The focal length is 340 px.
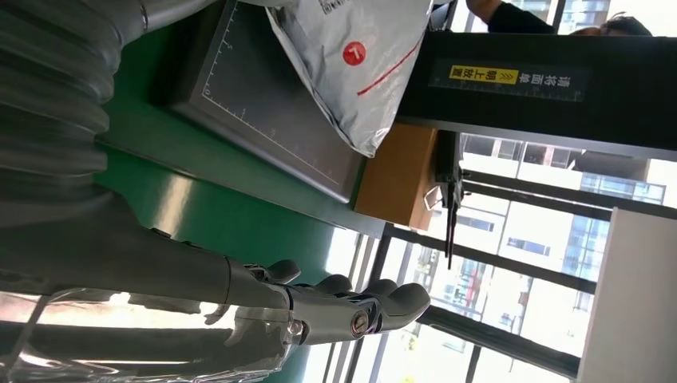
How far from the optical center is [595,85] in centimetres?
44.4

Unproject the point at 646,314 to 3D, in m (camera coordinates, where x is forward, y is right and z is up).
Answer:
(1.807, 1.640, -0.631)

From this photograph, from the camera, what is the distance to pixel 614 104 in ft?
1.417

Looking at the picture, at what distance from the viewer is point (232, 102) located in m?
0.311

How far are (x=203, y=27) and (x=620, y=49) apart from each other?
503 millimetres

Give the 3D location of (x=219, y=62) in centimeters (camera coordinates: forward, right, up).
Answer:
(28.8, -9.9, 11.2)

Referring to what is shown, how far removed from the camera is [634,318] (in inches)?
71.90

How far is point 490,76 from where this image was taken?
1.646 feet

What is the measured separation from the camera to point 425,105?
53.6cm

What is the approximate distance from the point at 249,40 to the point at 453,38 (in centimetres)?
35.9

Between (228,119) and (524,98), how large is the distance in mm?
404

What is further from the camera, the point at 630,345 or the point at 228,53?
the point at 630,345

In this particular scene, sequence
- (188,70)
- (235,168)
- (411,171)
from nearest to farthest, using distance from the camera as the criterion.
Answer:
(188,70), (235,168), (411,171)

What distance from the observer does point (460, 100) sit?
1.689ft

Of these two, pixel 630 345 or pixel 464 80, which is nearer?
pixel 464 80

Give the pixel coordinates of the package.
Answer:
(359, 64)

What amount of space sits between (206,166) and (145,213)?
0.070m

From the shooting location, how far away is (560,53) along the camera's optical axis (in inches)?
18.44
